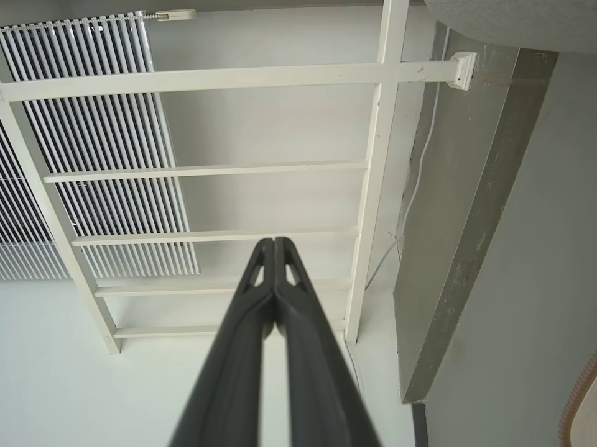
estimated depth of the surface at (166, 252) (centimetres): 93
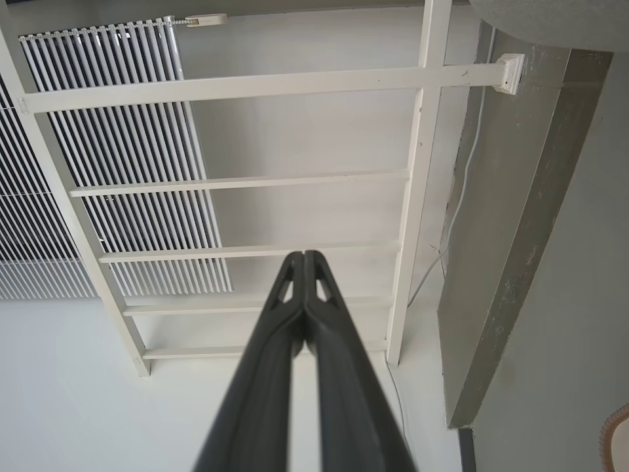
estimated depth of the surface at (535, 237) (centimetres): 66
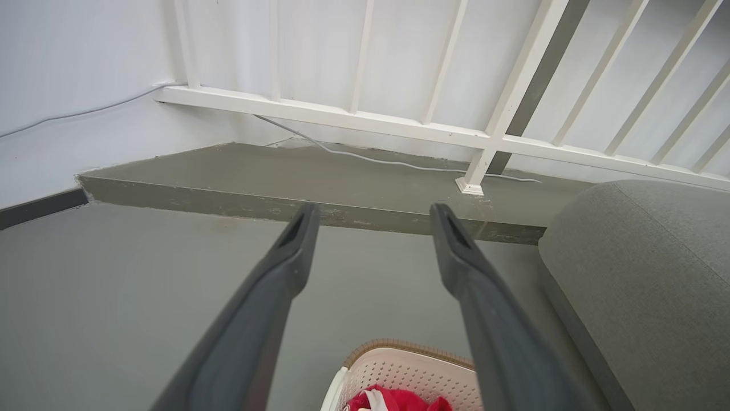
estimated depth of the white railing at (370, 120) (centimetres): 69
